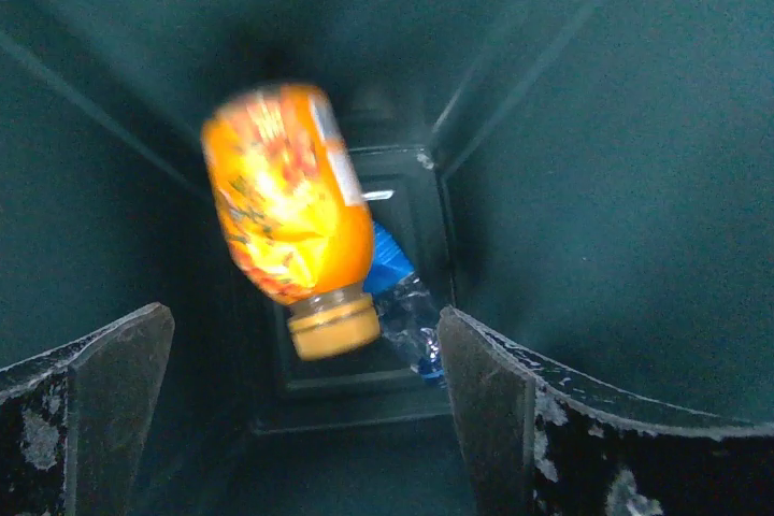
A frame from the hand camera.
<question>If this photo were printed and then turned round through a half circle, which side would the large dark green-grey plastic bin near <29, 194> be on, left or right?</question>
<answer>right</answer>
<question>If you cut the photo in half but wanted to keep the part of the large dark green-grey plastic bin near <29, 194>, which half would you keep, left or right?</question>
<answer>left</answer>
